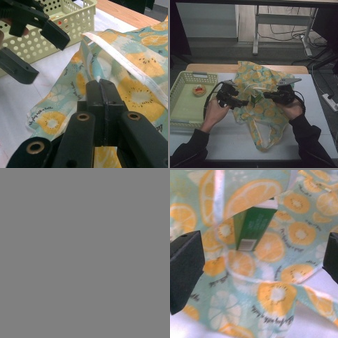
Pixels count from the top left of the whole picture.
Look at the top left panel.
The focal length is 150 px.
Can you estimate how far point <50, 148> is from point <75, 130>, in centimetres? Close to 1.2 cm.
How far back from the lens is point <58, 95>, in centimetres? Somewhere near 27.5 cm.
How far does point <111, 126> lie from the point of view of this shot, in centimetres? That's 7.9 cm.
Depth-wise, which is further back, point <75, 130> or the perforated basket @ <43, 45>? The perforated basket @ <43, 45>, by depth.
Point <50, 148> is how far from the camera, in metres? About 0.057 m from the camera.
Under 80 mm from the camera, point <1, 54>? no
